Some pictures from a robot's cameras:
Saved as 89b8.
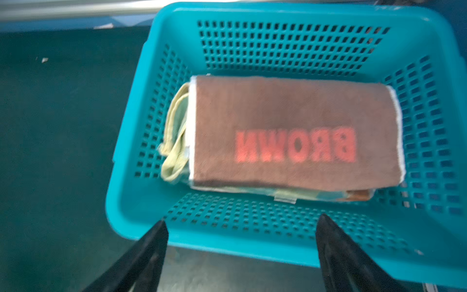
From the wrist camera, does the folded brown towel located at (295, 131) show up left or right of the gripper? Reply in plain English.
Confirmed: right.

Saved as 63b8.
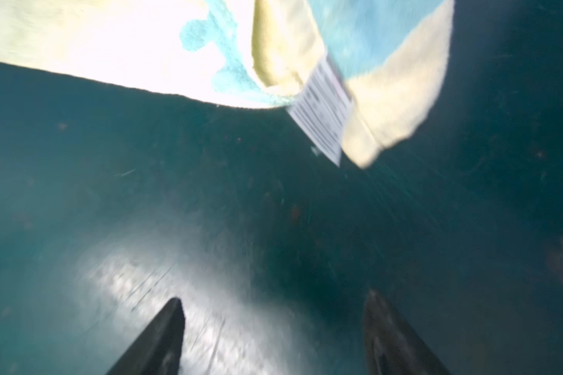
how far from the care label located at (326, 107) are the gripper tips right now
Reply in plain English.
Around 100 mm to the care label located at (326, 107).

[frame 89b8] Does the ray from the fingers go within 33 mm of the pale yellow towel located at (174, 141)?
No

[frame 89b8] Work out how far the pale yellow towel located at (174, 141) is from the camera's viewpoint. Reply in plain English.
I'd estimate 213 mm.

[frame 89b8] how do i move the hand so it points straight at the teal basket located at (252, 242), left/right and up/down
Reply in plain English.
Move 17 mm right and 57 mm down.

